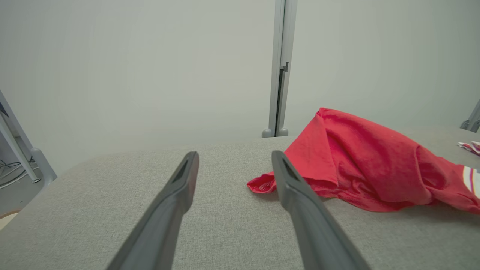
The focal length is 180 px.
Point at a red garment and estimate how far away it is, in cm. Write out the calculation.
Location: (362, 165)
Endpoints: (373, 211), (398, 132)
Span in pixels = √((398 - 373)² + (211 - 132)²) = 83 px
Real span ≈ 10.7 cm
Distance from the camera = focal length × real span / span in pixels = 180 × 10.7 / 83 = 23.2 cm
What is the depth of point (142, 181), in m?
0.320
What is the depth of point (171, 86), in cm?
66.4
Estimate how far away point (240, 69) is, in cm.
66.5
